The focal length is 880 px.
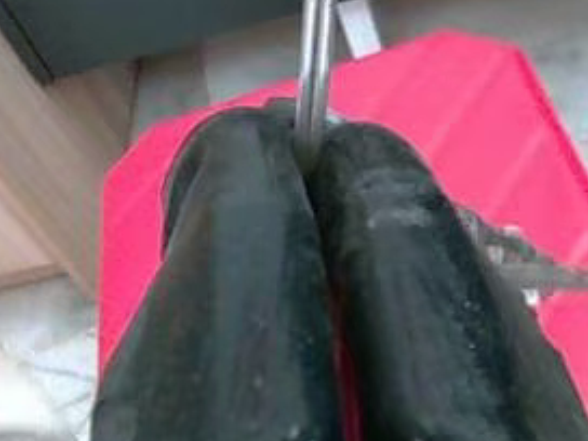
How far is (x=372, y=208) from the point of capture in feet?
0.241

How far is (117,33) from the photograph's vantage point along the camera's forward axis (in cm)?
97.9

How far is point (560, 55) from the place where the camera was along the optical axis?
1122 millimetres

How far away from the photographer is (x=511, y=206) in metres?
0.444

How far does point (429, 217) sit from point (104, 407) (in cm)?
3.0

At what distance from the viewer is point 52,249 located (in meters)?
1.002

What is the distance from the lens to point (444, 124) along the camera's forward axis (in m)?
0.492

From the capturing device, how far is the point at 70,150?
106.9 centimetres

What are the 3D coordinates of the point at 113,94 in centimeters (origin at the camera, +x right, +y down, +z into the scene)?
(-25.9, -18.0, 122.4)

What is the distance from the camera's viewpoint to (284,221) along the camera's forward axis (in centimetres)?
6.9

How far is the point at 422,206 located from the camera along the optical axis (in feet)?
0.239

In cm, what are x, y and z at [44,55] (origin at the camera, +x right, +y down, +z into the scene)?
(-29.3, -19.3, 100.1)

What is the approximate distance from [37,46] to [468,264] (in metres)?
0.994

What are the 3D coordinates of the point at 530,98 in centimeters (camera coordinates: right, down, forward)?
(13.3, -6.9, 49.1)
